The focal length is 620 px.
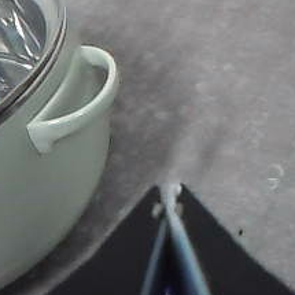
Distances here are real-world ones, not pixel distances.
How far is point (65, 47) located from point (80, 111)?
54 mm

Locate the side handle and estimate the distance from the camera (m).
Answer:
(73, 98), 0.369 m

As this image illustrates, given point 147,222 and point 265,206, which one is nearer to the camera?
point 147,222

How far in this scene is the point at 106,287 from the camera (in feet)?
0.293

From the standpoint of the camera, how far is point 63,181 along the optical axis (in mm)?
386

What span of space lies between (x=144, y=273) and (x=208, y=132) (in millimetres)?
388

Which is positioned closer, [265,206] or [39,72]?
[39,72]

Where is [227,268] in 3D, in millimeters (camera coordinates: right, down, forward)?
(12, 18, 95)

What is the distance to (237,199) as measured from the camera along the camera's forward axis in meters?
0.432

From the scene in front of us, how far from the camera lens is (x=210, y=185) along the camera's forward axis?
0.444 meters

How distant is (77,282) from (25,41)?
1.278ft

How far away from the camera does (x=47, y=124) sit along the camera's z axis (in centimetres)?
34.3

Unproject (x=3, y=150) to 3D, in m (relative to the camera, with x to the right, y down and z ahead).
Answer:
(-0.078, 0.001, 0.340)

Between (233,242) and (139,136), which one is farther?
(139,136)

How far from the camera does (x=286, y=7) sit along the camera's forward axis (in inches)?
22.15

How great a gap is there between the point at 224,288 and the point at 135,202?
359 millimetres

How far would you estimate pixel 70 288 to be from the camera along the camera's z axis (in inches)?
3.52

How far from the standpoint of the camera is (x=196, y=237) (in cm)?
10.6
